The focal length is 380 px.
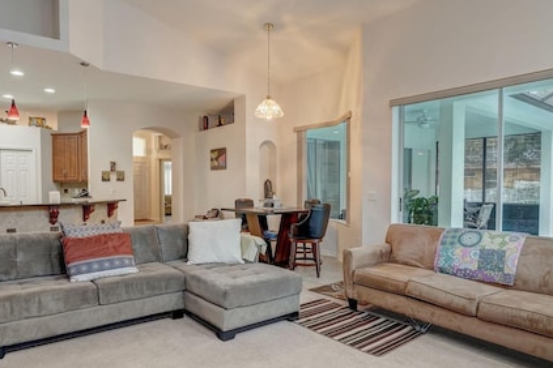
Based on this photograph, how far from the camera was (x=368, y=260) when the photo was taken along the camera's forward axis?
151 inches

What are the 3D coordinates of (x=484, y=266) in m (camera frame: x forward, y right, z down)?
(3.33, 1.75, 0.71)

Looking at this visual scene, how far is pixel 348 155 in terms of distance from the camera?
20.0 ft

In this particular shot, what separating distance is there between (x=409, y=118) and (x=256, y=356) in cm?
372

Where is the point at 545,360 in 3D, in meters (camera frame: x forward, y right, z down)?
(2.81, 1.90, 1.27)

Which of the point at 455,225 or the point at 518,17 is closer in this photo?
the point at 518,17

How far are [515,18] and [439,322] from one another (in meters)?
3.06

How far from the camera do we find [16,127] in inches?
278

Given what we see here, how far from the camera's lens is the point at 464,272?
3.43 metres

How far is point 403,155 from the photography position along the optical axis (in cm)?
510

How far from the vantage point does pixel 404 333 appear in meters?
3.25

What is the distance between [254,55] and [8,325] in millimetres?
5358

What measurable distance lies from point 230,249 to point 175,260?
1.95ft

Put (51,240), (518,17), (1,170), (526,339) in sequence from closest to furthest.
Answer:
(526,339) → (51,240) → (518,17) → (1,170)

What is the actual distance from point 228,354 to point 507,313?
1978mm

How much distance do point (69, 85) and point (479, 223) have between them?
6101 mm

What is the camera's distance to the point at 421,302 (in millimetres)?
3201

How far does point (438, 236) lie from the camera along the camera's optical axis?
376 centimetres

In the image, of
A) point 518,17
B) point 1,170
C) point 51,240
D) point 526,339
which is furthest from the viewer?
point 1,170

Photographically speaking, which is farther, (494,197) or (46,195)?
(46,195)

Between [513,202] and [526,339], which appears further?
[513,202]

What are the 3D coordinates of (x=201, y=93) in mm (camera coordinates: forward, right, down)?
(6724, -1362, -1631)

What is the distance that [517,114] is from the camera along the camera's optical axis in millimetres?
4201
